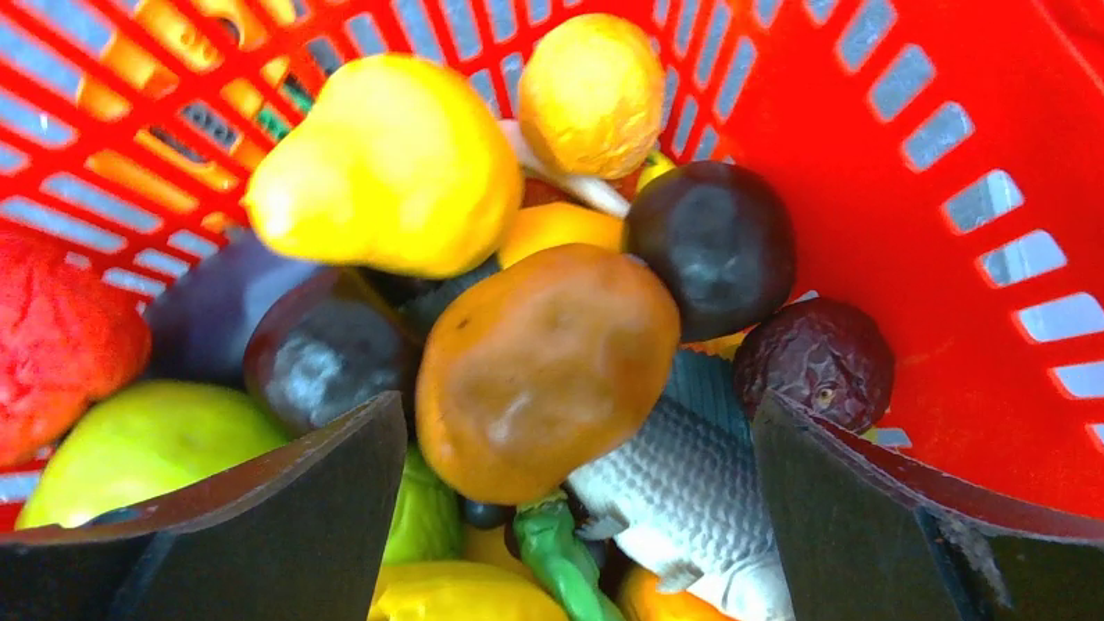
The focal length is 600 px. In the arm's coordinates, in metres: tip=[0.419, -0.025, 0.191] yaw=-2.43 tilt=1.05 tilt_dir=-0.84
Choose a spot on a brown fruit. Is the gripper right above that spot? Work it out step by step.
Brown fruit: pixel (553, 339)
Going straight down, the gripper lands at: (580, 404)
Gap right in the image ≈ -0.008 m
Gap up in the image ≈ 0.017 m
Image right, in the arm's axes = (cos(yaw), sin(yaw)) = (cos(-2.43), sin(-2.43)) = (-0.757, -0.653)
Image up, in the arm's axes = (-sin(yaw), cos(yaw)) = (0.653, -0.757)
Move = gap right × image right + gap up × image up = -0.008 × (-0.757, -0.653) + 0.017 × (0.653, -0.757) = (0.017, -0.008) m
Goal = tip + move = (0.419, -0.025) + (0.017, -0.008) = (0.436, -0.033) m
Distance to move = √(0.017² + (-0.008)²) = 0.019 m
Lined up (within 0.02 m)? 0.019 < 0.02, so yes
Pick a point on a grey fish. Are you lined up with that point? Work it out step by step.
Grey fish: pixel (668, 492)
Going straight down, the gripper lands at: (580, 404)
Gap right in the image ≈ 0.028 m
Gap up in the image ≈ -0.027 m
Image right, in the arm's axes = (cos(yaw), sin(yaw)) = (cos(-2.43), sin(-2.43)) = (-0.757, -0.653)
Image up, in the arm's axes = (-sin(yaw), cos(yaw)) = (0.653, -0.757)
Move = gap right × image right + gap up × image up = 0.028 × (-0.757, -0.653) + (-0.027) × (0.653, -0.757) = (-0.039, 0.002) m
Goal = tip + move = (0.419, -0.025) + (-0.039, 0.002) = (0.380, -0.023) m
Distance to move = √((-0.039)² + 0.002²) = 0.039 m
Lined up (within 0.02 m)? 0.039 ≥ 0.02, so no
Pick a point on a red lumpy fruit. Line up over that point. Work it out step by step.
Red lumpy fruit: pixel (815, 357)
Going straight down, the gripper lands at: (580, 404)
Gap right in the image ≈ 0.072 m
Gap up in the image ≈ 0.016 m
Image right, in the arm's axes = (cos(yaw), sin(yaw)) = (cos(-2.43), sin(-2.43)) = (-0.757, -0.653)
Image up, in the arm's axes = (-sin(yaw), cos(yaw)) = (0.653, -0.757)
Move = gap right × image right + gap up × image up = 0.072 × (-0.757, -0.653) + 0.016 × (0.653, -0.757) = (-0.044, -0.059) m
Goal = tip + move = (0.419, -0.025) + (-0.044, -0.059) = (0.375, -0.084) m
Distance to move = √((-0.044)² + (-0.059)²) = 0.074 m
Lined up before moving (within 0.02 m)? 0.074 ≥ 0.02, so no
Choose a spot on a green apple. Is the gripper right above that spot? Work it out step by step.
Green apple: pixel (170, 431)
Going straight down, the gripper lands at: (580, 404)
Gap right in the image ≈ -0.124 m
Gap up in the image ≈ -0.007 m
Image right, in the arm's axes = (cos(yaw), sin(yaw)) = (cos(-2.43), sin(-2.43)) = (-0.757, -0.653)
Image up, in the arm's axes = (-sin(yaw), cos(yaw)) = (0.653, -0.757)
Move = gap right × image right + gap up × image up = -0.124 × (-0.757, -0.653) + (-0.007) × (0.653, -0.757) = (0.089, 0.086) m
Goal = tip + move = (0.419, -0.025) + (0.089, 0.086) = (0.508, 0.061) m
Distance to move = √(0.089² + 0.086²) = 0.124 m
Lined up (within 0.02 m)? 0.124 ≥ 0.02, so no
